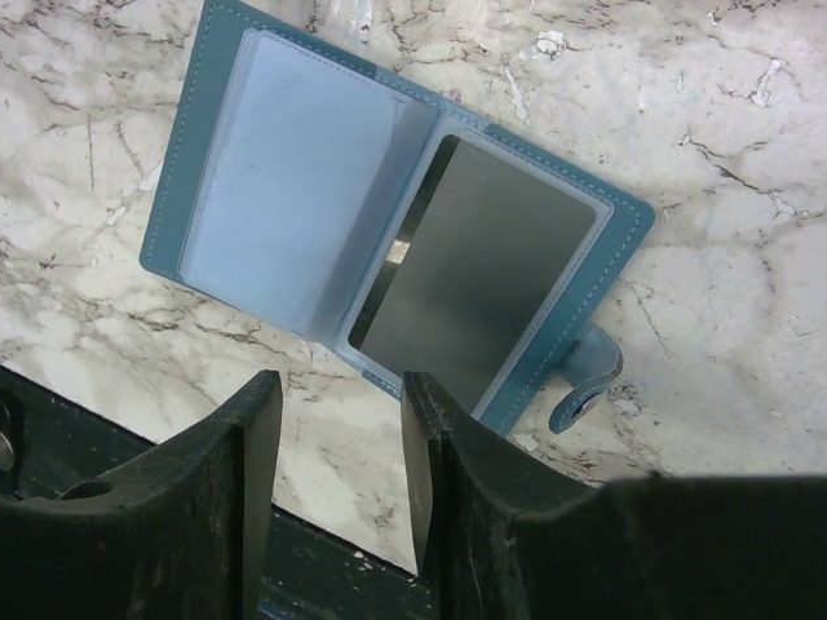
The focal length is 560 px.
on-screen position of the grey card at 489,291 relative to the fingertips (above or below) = Above.
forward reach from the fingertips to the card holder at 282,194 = 7.5 cm.
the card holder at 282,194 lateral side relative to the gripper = Left.
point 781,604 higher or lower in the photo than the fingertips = Lower.
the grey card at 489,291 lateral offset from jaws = 4.7 cm right.
